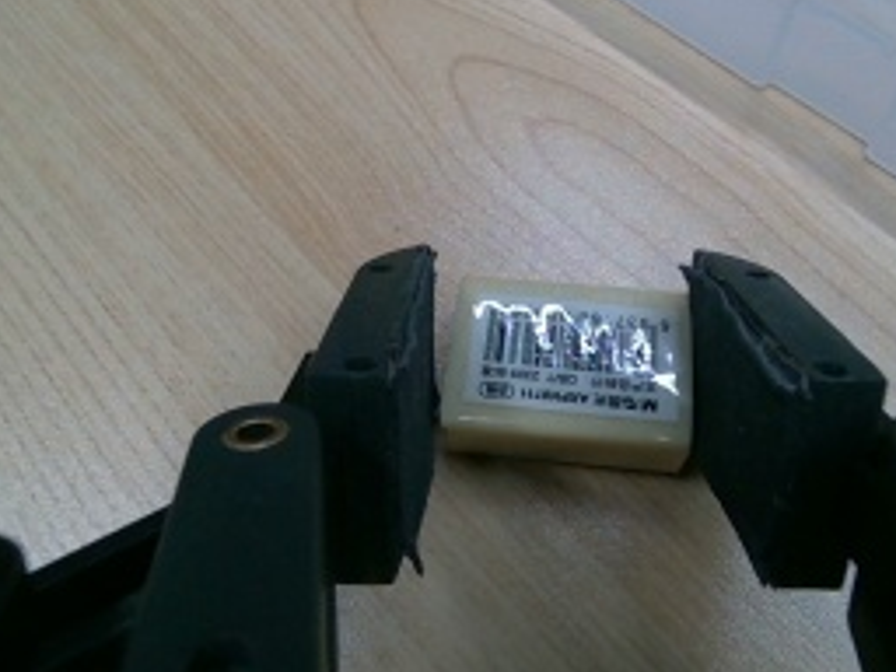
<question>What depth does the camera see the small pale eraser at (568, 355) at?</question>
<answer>I'd say 9.1cm.</answer>
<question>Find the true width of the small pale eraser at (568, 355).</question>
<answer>My estimate is 2.8cm.</answer>
